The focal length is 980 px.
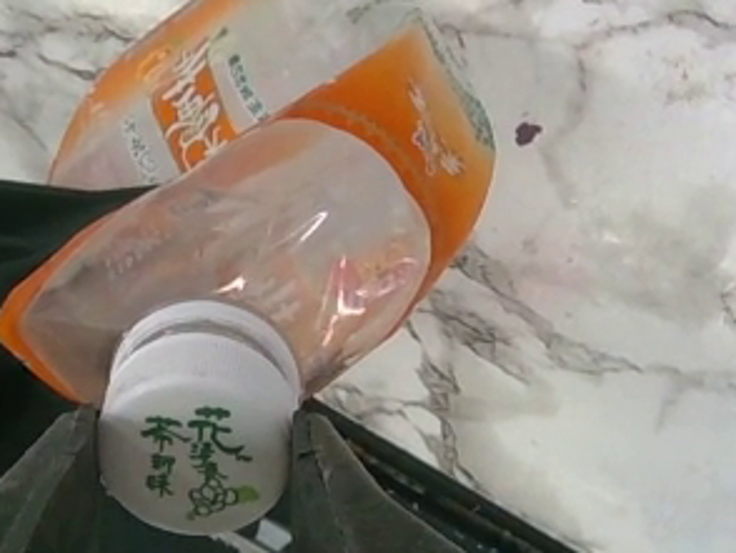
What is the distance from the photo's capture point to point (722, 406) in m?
0.376

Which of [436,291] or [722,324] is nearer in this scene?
[722,324]

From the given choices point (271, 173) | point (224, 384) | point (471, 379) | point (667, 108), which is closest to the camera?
point (224, 384)

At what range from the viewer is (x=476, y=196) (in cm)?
20.5

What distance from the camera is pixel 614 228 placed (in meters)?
0.365

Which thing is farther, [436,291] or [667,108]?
[436,291]

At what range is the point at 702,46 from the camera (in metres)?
0.338

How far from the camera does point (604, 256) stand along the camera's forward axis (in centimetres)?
36.9

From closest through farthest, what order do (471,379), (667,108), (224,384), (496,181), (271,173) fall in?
(224,384) < (271,173) < (667,108) < (496,181) < (471,379)

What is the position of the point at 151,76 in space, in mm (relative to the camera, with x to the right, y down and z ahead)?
(-56, -52, 251)

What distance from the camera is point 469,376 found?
1.306 ft

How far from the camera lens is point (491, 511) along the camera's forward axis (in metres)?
0.416

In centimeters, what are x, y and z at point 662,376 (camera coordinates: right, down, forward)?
(10.7, 3.7, 37.8)

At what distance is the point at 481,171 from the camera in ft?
0.679

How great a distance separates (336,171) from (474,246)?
20.2cm

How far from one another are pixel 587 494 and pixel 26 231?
256 millimetres

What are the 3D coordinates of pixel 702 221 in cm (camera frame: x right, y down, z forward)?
(11.4, -1.9, 35.6)

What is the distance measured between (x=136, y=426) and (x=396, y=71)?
3.51 inches

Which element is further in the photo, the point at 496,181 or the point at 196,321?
the point at 496,181

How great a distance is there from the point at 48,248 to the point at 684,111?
0.731 ft

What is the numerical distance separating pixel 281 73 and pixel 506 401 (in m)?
0.205

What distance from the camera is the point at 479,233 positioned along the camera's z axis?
0.378 m

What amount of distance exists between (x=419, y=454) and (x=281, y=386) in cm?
27.7
